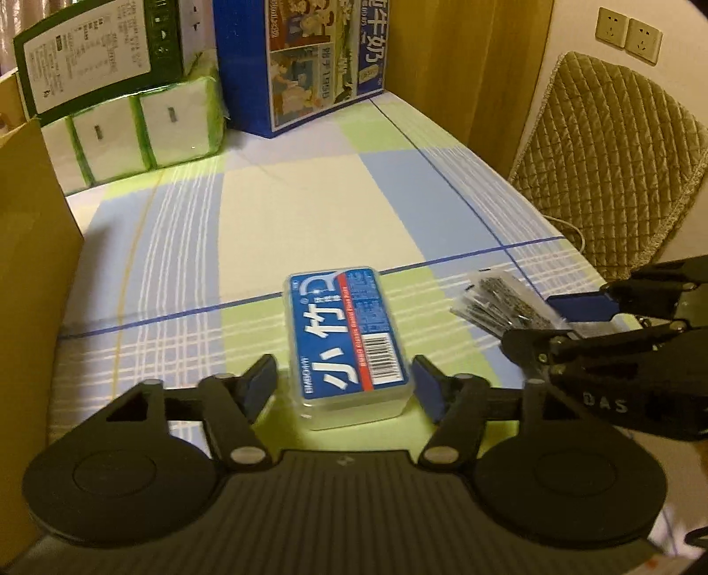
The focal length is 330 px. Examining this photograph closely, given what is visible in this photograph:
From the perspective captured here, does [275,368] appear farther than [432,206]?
No

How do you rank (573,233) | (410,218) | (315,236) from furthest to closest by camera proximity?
(573,233) > (410,218) > (315,236)

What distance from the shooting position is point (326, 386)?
5.09 inches

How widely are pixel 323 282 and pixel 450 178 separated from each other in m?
0.223

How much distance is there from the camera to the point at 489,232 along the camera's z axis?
265mm

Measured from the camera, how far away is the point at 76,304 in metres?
0.190

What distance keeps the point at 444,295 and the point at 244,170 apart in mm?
231

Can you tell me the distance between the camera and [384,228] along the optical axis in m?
0.260

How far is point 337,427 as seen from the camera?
0.152 metres

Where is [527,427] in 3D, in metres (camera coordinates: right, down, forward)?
(0.043, 0.035, 0.064)

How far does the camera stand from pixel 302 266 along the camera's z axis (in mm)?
228

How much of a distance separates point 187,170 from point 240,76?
0.131 metres

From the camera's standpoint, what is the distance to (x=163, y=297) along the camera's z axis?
203 mm

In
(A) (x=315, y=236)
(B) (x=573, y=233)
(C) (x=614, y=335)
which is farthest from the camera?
(B) (x=573, y=233)

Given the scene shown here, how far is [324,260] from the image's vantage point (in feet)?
0.761

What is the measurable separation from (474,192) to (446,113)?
1.505 feet

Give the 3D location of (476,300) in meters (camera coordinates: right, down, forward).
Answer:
(0.085, 0.013, 0.204)

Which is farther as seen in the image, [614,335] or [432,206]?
[432,206]

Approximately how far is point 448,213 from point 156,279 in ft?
0.802

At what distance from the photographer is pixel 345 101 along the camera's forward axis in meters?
0.448

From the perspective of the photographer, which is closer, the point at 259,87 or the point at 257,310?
the point at 257,310

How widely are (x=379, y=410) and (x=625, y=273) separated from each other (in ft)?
2.132

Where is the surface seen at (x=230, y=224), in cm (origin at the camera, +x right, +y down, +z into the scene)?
(-9.3, -4.6, 25.6)
